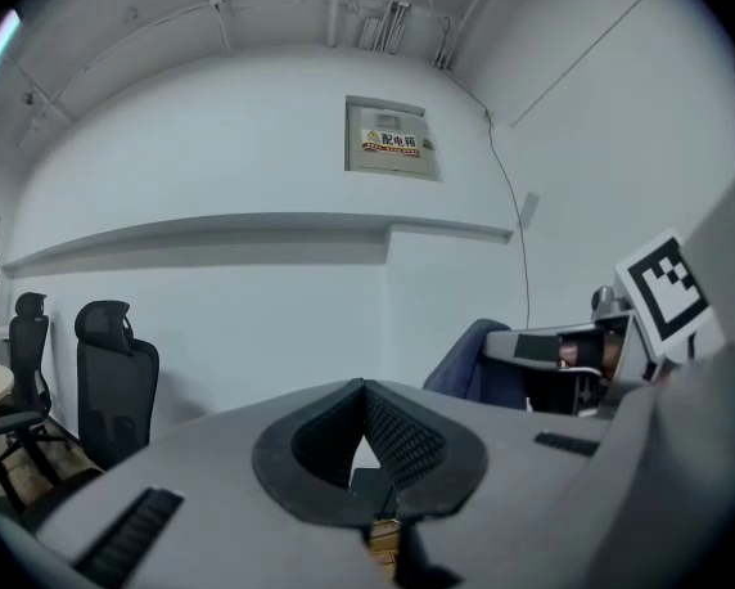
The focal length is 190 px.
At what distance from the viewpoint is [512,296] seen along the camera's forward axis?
0.90 metres

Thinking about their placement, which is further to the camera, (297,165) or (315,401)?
(297,165)

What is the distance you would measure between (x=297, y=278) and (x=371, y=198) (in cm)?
44.9

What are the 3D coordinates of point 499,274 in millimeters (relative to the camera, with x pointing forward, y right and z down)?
(879, 672, -95)

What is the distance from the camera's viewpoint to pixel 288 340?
0.77m

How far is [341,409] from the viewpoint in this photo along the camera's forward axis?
3.38 inches

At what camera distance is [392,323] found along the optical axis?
0.77 metres

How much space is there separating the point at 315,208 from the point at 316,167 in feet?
0.64

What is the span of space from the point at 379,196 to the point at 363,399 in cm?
75.5

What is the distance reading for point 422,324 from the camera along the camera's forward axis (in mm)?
775

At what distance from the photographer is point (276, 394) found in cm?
73.6

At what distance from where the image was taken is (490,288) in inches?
33.92

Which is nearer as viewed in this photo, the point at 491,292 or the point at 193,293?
the point at 193,293

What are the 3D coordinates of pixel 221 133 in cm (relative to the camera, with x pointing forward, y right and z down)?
(60.5, -68.9, -75.5)

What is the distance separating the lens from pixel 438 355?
786 millimetres

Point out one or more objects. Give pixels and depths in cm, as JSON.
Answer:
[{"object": "grey panel box", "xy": [389, 139], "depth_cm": 80.6}, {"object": "long ledge", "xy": [249, 229], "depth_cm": 75.4}]

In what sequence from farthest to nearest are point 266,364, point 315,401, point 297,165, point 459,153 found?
1. point 459,153
2. point 266,364
3. point 297,165
4. point 315,401

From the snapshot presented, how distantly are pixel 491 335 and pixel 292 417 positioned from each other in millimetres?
165
